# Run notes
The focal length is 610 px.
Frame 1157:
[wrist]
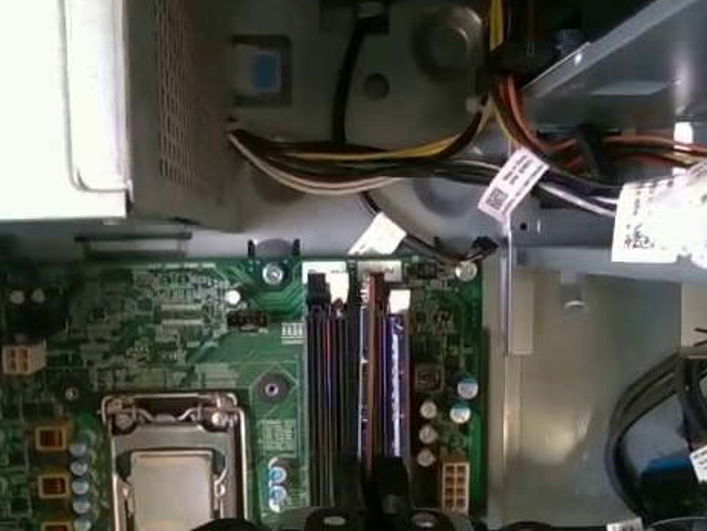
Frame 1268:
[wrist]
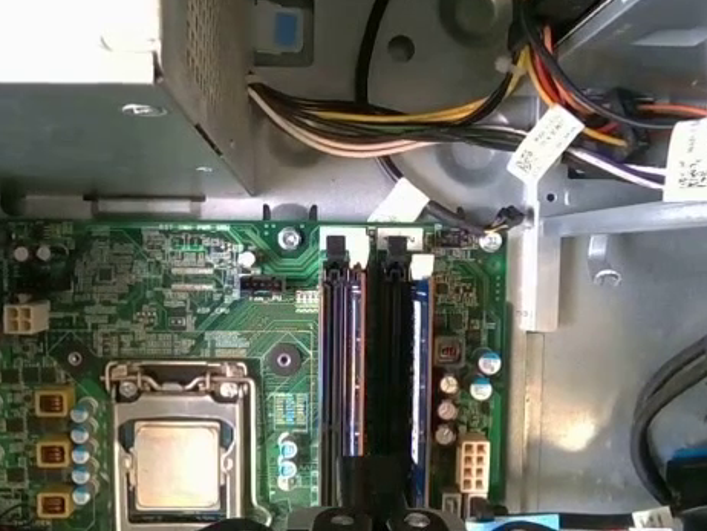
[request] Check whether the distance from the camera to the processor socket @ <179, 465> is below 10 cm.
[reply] No.
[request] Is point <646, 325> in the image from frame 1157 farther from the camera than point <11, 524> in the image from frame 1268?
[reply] Yes.
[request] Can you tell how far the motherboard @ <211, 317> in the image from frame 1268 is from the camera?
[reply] 21.4 cm.
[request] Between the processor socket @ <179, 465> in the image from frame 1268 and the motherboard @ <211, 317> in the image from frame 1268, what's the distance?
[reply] 5.4 cm.
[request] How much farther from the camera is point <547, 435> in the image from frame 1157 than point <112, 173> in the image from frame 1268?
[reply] 9.8 cm.
